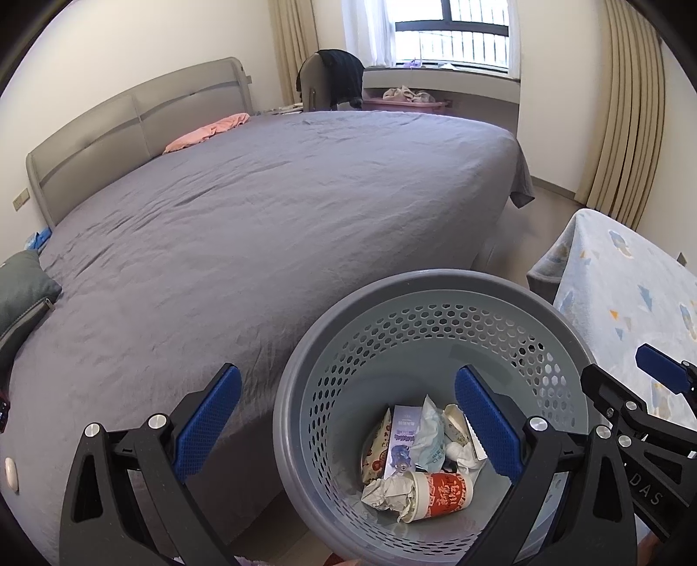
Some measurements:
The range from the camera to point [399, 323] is twenty-eight centimetres.
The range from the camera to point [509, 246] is one hundred six centimetres.
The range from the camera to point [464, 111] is one hundred eighty-seven centimetres.
